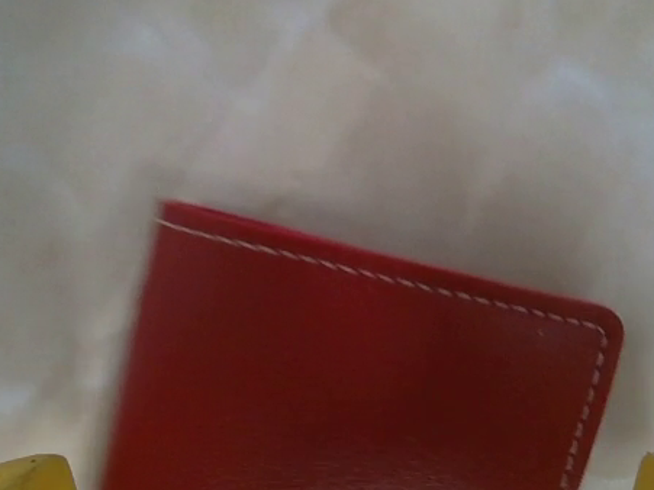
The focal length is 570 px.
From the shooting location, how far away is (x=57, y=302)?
0.354 feet

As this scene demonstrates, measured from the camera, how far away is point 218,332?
0.302 ft

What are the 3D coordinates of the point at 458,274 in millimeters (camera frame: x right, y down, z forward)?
(21, 5, 88)

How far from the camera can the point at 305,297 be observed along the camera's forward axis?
90 mm

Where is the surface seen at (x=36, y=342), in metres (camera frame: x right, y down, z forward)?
(-0.055, 0.019, 0.109)

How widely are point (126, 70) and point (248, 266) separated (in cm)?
4.3

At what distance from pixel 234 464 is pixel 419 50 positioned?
3.02 inches

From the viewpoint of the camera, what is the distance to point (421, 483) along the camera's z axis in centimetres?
8.9

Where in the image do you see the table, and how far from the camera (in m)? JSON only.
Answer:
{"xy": [496, 87], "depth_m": 0.098}

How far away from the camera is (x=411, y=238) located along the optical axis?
10.1cm

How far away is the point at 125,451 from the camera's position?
0.314ft

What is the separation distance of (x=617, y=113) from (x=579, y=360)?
4.3 cm

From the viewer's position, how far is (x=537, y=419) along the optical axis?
8.8cm

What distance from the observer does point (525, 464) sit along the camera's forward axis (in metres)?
0.088

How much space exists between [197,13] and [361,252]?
52 mm

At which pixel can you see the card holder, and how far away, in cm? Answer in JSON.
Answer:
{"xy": [351, 421], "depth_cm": 9.0}
